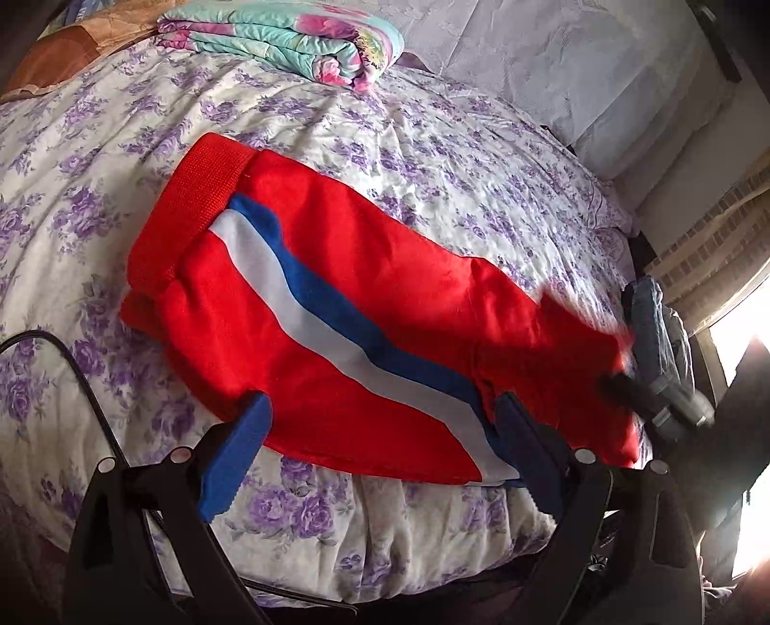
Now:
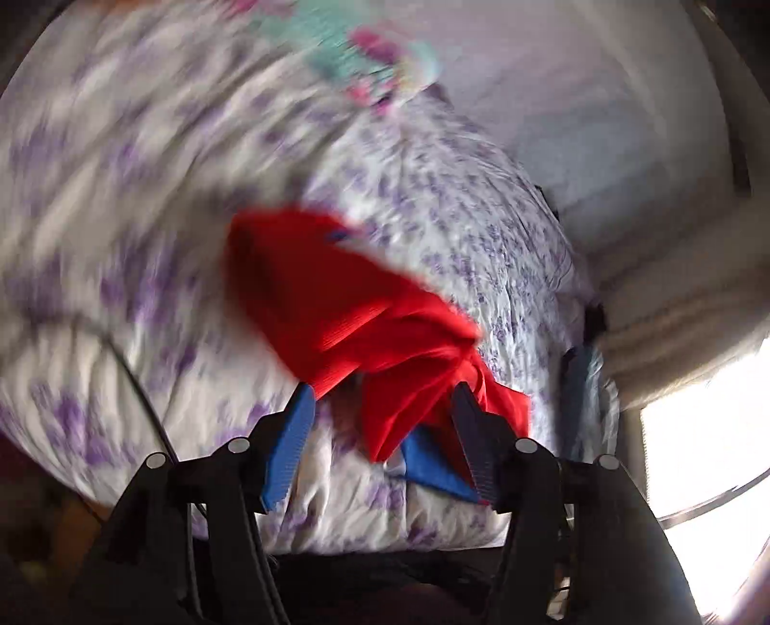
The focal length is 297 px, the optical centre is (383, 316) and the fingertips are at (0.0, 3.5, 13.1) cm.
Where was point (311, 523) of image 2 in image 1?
[398, 569]
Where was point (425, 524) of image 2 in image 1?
[532, 529]
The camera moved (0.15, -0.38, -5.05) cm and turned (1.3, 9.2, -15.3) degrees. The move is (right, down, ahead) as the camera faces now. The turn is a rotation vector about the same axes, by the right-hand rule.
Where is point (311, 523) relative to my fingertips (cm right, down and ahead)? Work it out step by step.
Match in image 1: (398, 569)
Lens distortion: too large to triangulate
Depth ~ 16.4 cm
Right of the camera ~ -4.9 cm
Down from the camera ~ 14.3 cm
From the fingertips = (right, down, depth) - fingertips = (-4.9, 14.3, 16.4) - (0.0, 3.5, 13.1) = (-4.9, 10.8, 3.3) cm
Would the fingertips close on that exact spot? no
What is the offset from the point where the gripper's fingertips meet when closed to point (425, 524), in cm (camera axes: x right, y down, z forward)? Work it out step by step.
Match in image 1: (532, 529)
Lens distortion: too large to triangulate
Depth ~ 22.3 cm
Right of the camera ~ 3.9 cm
Down from the camera ~ 19.3 cm
From the fingertips = (right, down, depth) - fingertips = (3.9, 19.3, 22.3) - (0.0, 3.5, 13.1) = (3.9, 15.8, 9.2) cm
Would the fingertips close on that exact spot? no
